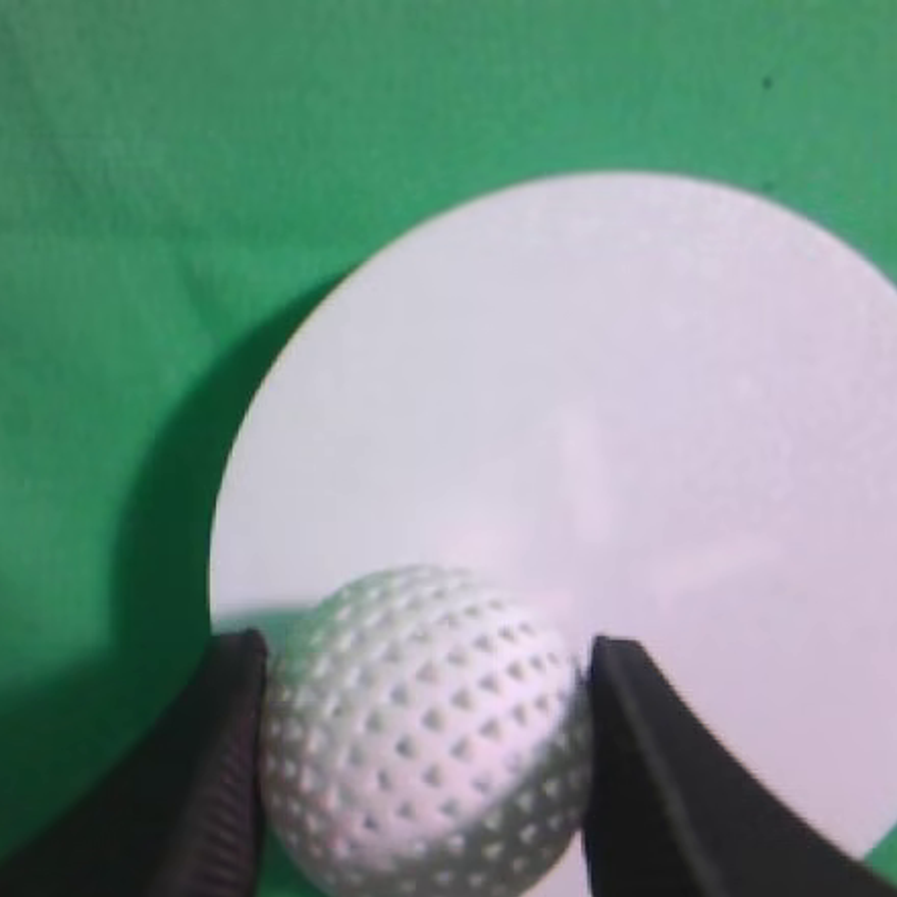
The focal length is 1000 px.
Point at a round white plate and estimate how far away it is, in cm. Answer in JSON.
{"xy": [630, 396], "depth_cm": 15.1}
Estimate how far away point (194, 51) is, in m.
0.16
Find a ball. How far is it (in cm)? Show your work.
Pixel: (427, 765)
Endpoints: (261, 747), (590, 747)
Size in the image = 590 - 261 = 329 px
Physical size: about 3.4 cm
Distance from the camera = focal length * physical size / size in the image = 1000 * 3.4 / 329 = 10.3 cm
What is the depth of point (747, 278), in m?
0.15
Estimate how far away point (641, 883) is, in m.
0.09
